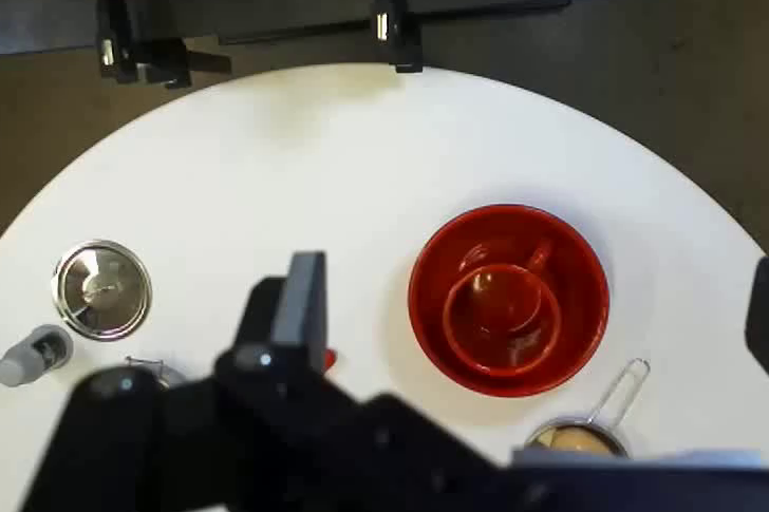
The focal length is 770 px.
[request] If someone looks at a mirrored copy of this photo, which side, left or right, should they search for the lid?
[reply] Right.
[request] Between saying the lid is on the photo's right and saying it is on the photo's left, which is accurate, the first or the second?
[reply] The second.
